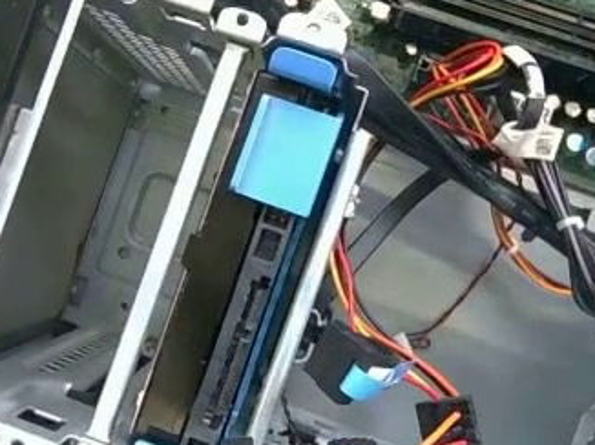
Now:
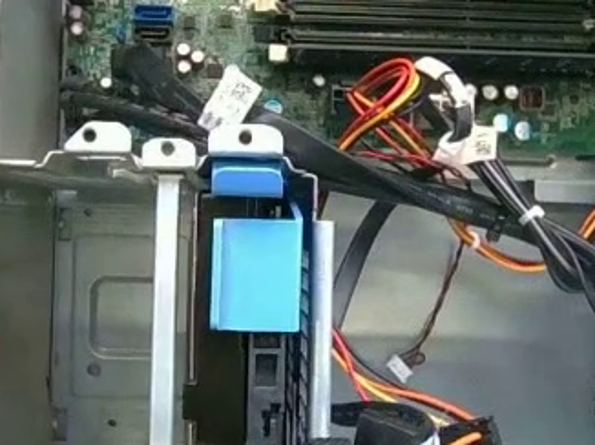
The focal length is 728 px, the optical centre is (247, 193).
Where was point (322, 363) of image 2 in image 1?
[318, 259]
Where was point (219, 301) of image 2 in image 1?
[245, 167]
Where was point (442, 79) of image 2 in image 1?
[524, 68]
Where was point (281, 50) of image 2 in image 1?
[385, 8]
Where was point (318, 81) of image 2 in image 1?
[410, 49]
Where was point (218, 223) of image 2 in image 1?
[265, 98]
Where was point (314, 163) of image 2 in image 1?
[377, 102]
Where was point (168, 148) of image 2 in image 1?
[243, 19]
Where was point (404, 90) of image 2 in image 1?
[485, 67]
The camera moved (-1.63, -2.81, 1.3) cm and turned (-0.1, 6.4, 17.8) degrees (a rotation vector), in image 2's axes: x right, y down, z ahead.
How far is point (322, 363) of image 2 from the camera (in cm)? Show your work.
Match in image 1: (318, 259)
Lens distortion: small
Without the rotation = (318, 259) rotated by (0.1, -6.4, -17.8) degrees = (254, 245)
Disparity in y = 245 − 363 = -118 px
Pixels from centre = 245 − 193 = 52 px
Depth = (focal length × move down − pixels from centre × move ahead) ÷ disparity = (728 × (-2.81) − 52 × 1.3) ÷ (-118) = (-2045.68 − 67.6) ÷ (-118) = -2113.28 ÷ (-118) = 17.9 cm
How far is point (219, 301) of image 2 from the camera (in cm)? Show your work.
Match in image 1: (245, 167)
Lens distortion: small
Without the rotation = (245, 167) rotated by (0.1, -6.4, -17.8) degrees = (156, 180)
Disparity in y = 180 − 301 = -121 px
Pixels from centre = 180 − 193 = -13 px
Depth = (focal length × move down − pixels from centre × move ahead) ÷ disparity = (728 × (-2.81) − (-13) × 1.3) ÷ (-121) = (-2045.68 − (-16.9)) ÷ (-121) = -2028.78 ÷ (-121) = 16.8 cm
